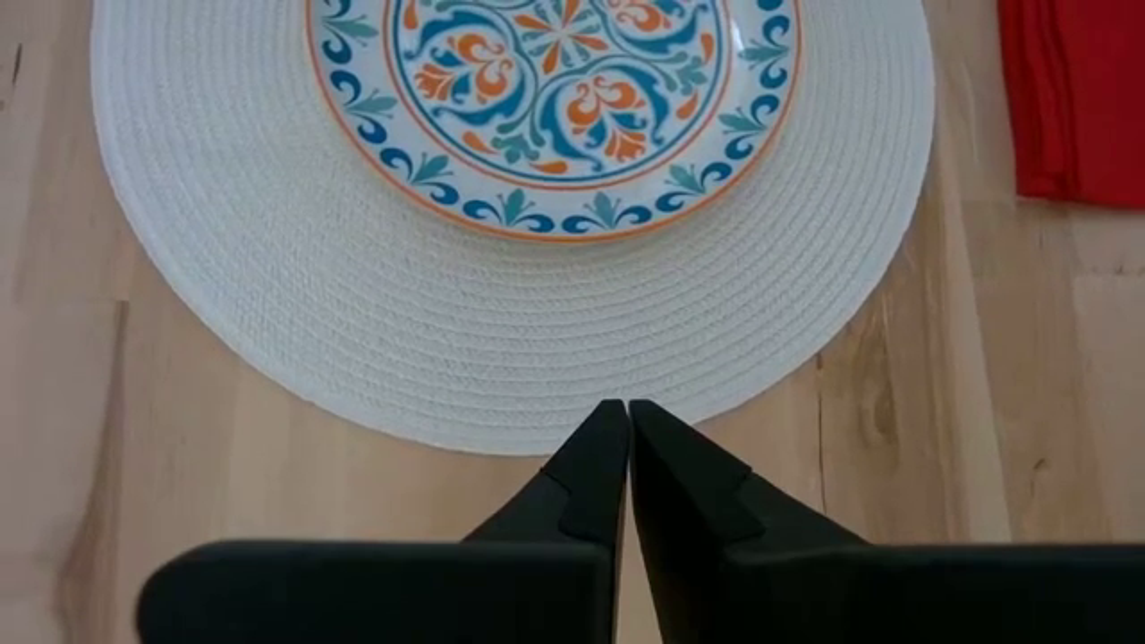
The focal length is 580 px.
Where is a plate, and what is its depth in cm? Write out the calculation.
Position in the image: (562, 118)
Edges: (339, 120), (782, 120)
Size in pixels = 782 − 339 = 443 px
True size ≈ 17.8 cm
Depth = focal length × true size / size in pixels = 580 × 17.8 / 443 = 23.3 cm
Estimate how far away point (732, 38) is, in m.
0.253
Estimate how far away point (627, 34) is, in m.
0.253
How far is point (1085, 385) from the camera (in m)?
0.247
